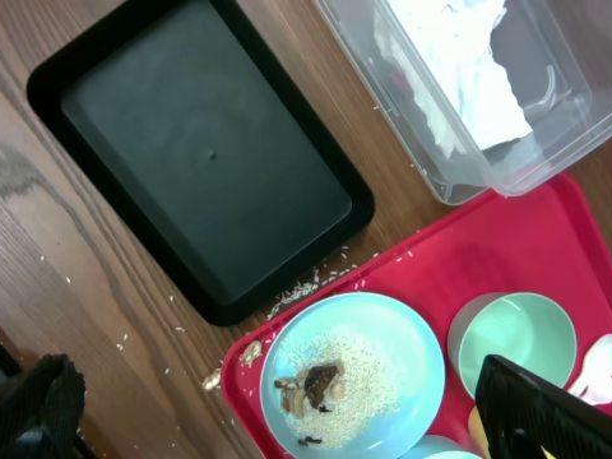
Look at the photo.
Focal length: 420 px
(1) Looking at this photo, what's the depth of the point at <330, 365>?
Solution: 0.421 m, roughly.
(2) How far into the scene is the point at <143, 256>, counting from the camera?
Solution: Maybe 0.391 m.
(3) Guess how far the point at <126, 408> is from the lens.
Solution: About 0.401 m from the camera.
